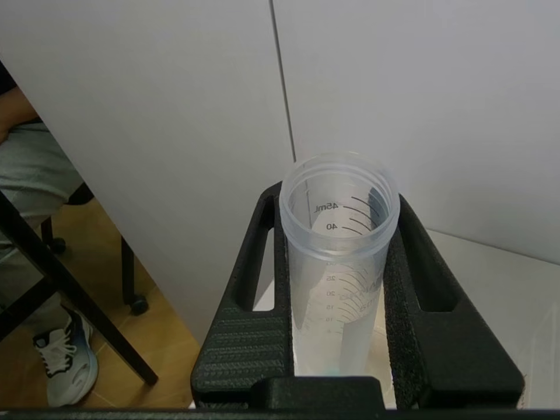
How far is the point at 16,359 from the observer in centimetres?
126.4

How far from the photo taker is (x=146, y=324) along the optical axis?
1290mm

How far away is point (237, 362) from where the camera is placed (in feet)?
0.227

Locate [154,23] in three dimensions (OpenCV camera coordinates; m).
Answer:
(-0.114, -0.170, 0.347)

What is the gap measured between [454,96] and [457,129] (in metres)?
0.026

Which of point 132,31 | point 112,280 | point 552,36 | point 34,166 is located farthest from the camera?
point 112,280

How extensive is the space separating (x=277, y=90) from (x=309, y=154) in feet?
0.231

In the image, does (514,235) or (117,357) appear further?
(117,357)

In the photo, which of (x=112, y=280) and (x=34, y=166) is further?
(x=112, y=280)

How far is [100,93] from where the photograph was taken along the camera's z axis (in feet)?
1.541

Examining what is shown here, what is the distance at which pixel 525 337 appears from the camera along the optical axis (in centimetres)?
27.6

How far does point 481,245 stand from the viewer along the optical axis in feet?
1.097

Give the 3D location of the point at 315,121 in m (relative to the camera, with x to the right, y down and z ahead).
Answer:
(0.032, -0.080, 0.335)

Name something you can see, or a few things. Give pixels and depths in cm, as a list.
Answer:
- chair leg (45, 291): 73.2 cm
- seated person (16, 146): 90.4 cm

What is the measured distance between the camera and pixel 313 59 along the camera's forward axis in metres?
0.293

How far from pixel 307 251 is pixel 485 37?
0.207 metres

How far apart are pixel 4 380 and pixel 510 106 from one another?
60.63 inches

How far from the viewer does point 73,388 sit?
1.074 meters
